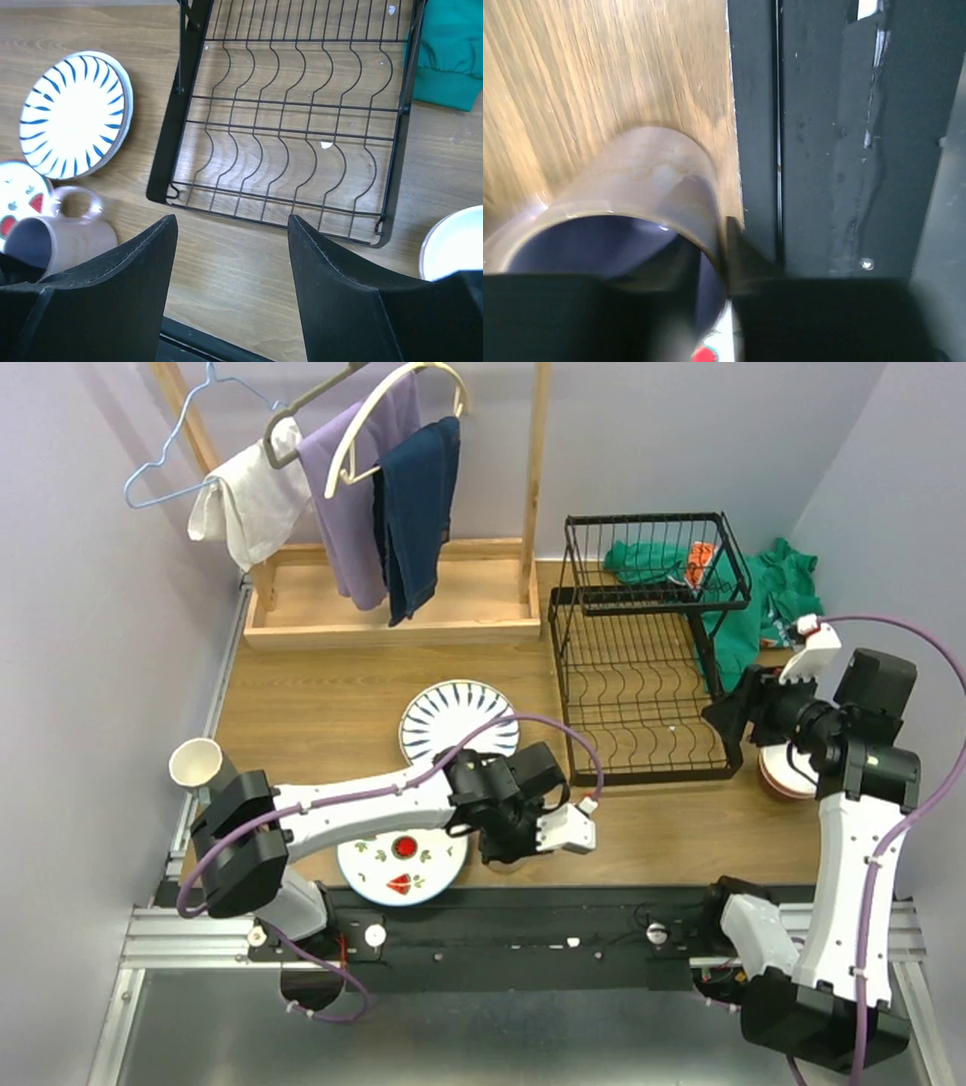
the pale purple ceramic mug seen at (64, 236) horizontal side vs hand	Left.
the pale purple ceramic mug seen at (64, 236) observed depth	37.1 cm.
